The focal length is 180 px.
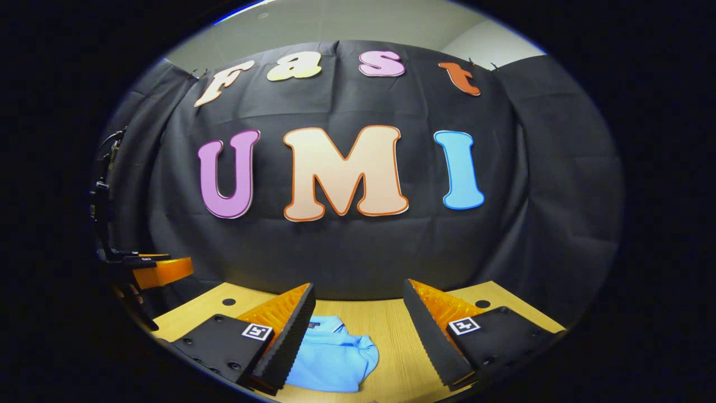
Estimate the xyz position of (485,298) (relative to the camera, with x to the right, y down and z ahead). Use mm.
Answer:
(405, 335, 388)

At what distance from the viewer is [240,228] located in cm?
48.9

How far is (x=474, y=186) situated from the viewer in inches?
19.33

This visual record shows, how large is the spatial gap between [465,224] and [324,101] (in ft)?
2.088

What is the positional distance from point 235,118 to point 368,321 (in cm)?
84.5

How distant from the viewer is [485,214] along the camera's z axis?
0.496 m

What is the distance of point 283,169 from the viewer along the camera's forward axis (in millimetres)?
478

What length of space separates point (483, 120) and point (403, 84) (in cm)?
34.1

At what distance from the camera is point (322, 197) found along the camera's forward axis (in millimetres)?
487

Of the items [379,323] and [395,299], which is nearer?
[379,323]

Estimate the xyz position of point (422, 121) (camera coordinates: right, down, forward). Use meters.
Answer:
(0.205, -0.310, 0.492)

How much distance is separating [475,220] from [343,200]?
432 mm

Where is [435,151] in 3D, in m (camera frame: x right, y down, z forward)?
(0.237, -0.192, 0.496)

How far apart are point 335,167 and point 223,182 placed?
0.380m

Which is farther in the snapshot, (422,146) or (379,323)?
(422,146)

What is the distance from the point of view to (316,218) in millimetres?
490

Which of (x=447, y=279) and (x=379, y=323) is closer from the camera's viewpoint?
(x=379, y=323)

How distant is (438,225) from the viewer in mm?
494

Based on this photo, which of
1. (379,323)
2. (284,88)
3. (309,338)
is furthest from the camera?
(284,88)

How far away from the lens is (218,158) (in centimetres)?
44.8

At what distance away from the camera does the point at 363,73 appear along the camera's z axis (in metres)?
0.476

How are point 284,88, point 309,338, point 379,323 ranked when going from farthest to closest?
point 284,88 > point 379,323 > point 309,338

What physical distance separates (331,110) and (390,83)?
24.8 cm
